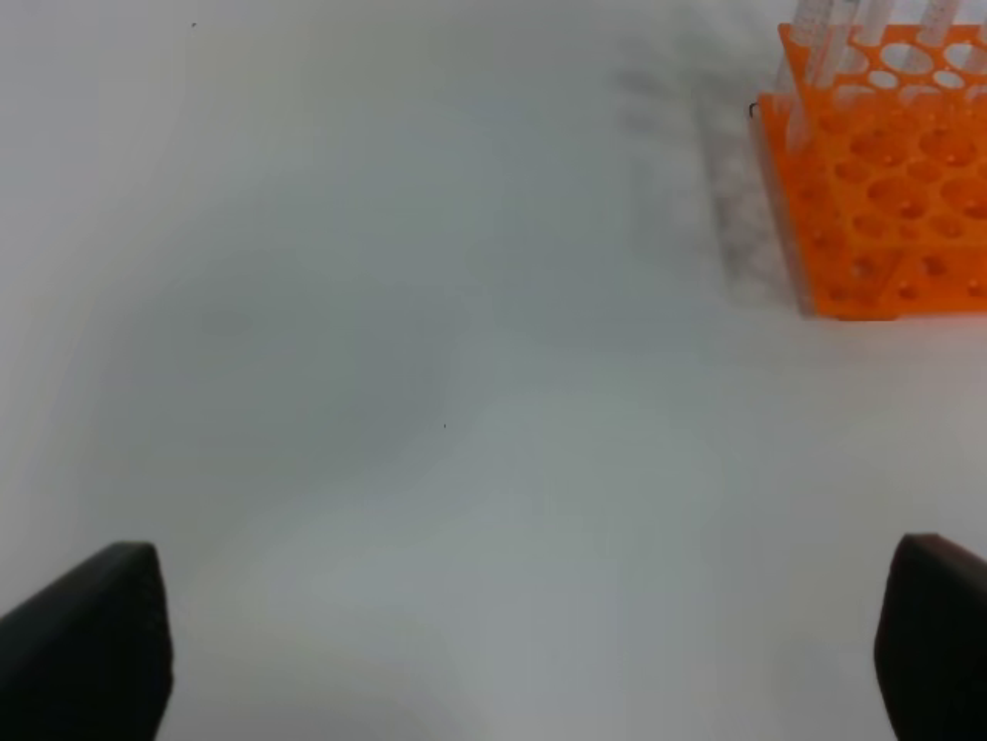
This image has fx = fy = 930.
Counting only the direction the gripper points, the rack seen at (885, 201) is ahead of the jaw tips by 29.9 centimetres.
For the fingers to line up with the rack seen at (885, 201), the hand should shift 16.3 centimetres right.
